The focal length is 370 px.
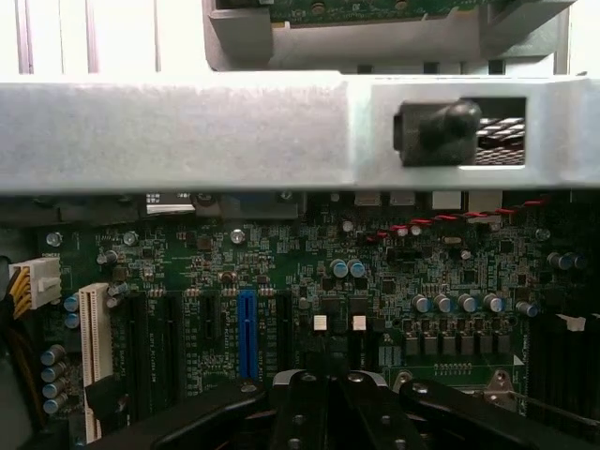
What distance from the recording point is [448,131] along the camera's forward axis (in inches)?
1.84

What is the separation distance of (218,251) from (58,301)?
0.307 ft

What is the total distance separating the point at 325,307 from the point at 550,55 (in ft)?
0.663

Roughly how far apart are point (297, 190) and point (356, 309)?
16.1cm

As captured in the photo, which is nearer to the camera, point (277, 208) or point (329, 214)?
point (277, 208)

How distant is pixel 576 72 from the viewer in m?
0.220

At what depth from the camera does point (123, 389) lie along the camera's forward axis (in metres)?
0.208

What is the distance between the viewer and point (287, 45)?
20.7 centimetres

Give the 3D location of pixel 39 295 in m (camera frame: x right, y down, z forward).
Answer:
(-0.132, 0.034, 0.186)

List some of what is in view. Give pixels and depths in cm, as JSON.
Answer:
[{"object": "motherboard", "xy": [282, 272], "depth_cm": 20.7}, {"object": "metal case rail", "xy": [188, 131], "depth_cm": 5.2}]

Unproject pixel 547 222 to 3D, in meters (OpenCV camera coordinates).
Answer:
(0.142, -0.004, 0.208)

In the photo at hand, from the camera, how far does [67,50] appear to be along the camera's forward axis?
0.209 meters

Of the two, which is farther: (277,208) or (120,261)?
(120,261)

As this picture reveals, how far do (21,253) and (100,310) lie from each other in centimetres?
5.4

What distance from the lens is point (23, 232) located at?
0.199 meters

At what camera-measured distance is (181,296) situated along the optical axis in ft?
0.677

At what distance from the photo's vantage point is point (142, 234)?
0.204 meters

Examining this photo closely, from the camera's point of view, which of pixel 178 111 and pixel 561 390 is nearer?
pixel 178 111
